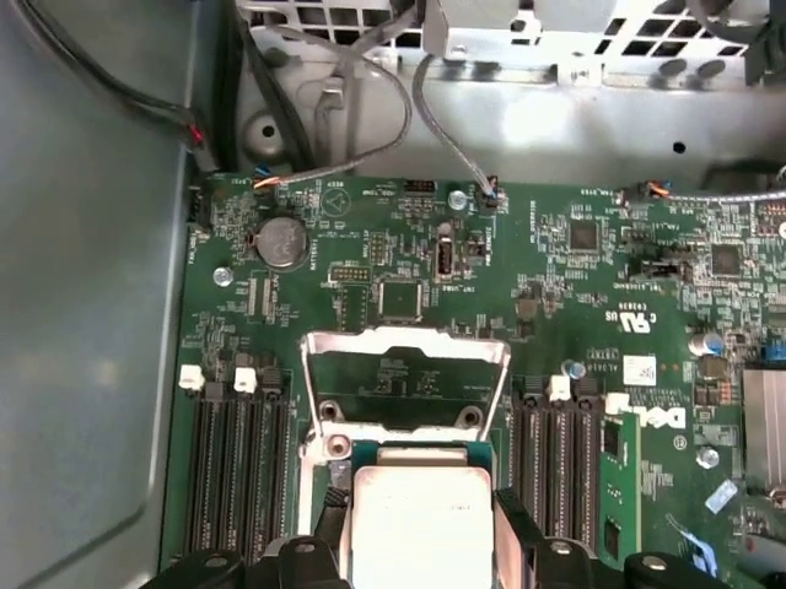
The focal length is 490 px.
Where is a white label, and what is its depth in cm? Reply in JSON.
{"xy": [640, 368], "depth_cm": 19.2}
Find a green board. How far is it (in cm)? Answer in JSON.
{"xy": [542, 270], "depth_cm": 19.7}
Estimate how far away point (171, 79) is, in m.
0.187
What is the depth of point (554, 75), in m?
0.222
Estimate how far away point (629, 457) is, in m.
0.161
